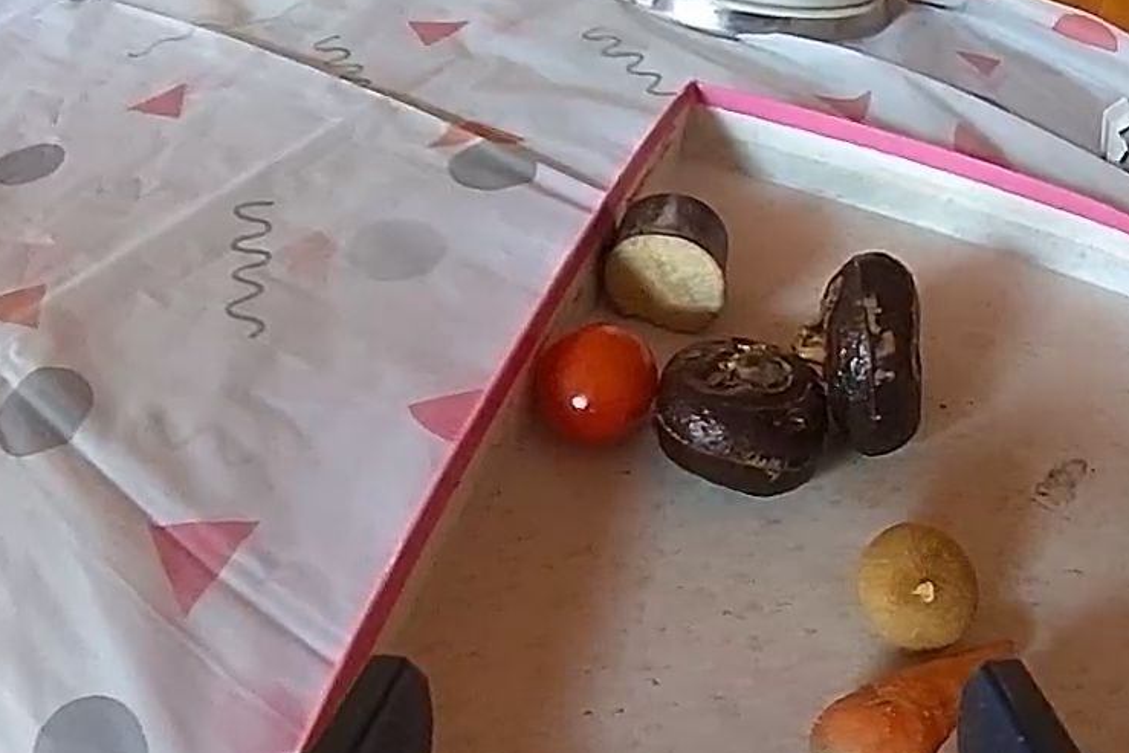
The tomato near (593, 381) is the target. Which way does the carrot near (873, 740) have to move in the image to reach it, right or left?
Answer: Left
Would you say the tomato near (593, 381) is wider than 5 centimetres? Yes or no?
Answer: No
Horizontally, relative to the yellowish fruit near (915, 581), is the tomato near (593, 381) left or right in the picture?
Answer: Left
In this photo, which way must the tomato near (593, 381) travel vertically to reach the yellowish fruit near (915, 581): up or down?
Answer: Down
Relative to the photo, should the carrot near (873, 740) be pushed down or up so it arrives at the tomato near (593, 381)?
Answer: Up
